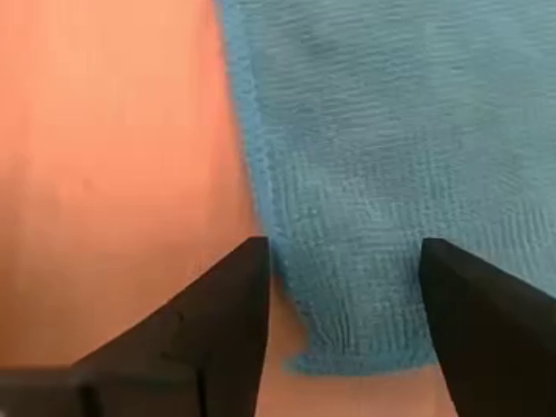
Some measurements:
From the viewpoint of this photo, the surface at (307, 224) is 0.114 m away.
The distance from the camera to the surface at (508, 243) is 0.118 m.
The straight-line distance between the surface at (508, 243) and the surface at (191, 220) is 0.074 m.
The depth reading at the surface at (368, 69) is 0.118 m.
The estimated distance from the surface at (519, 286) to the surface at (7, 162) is 0.109 m.
